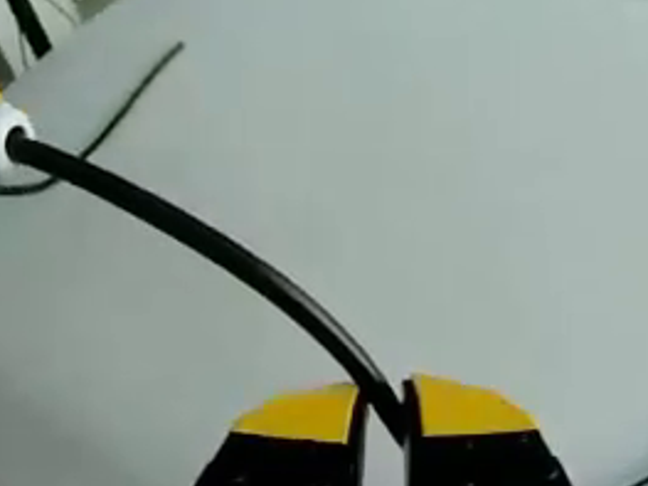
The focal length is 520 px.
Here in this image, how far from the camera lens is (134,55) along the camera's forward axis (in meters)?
0.503

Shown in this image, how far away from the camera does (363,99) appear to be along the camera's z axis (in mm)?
365

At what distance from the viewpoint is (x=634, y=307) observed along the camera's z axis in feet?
0.710

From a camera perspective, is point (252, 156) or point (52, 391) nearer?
point (52, 391)

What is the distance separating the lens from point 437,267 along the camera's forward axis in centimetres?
26.3

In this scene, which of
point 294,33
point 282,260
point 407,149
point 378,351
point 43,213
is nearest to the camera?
point 378,351

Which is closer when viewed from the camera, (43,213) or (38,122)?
(43,213)

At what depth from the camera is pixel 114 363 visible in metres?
0.267

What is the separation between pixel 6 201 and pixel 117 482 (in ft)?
0.902

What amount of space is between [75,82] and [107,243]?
0.864ft

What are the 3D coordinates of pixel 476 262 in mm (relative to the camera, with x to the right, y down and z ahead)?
(77, 12, 257)

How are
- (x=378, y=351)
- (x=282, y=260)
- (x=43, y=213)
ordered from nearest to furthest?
(x=378, y=351) → (x=282, y=260) → (x=43, y=213)

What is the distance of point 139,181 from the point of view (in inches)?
14.28

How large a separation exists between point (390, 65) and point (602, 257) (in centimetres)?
22.9

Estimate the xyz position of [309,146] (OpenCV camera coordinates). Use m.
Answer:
(-0.010, -0.064, 0.345)

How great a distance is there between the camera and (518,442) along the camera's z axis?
79 millimetres

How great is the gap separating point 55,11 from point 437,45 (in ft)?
6.027

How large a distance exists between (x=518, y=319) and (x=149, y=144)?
299 mm

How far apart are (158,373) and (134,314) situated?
0.045 m

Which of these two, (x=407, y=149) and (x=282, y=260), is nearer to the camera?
(x=282, y=260)

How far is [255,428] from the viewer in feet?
0.296

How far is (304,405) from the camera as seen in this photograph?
0.099 m

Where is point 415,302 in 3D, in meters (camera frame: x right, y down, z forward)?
(0.044, 0.030, 0.253)
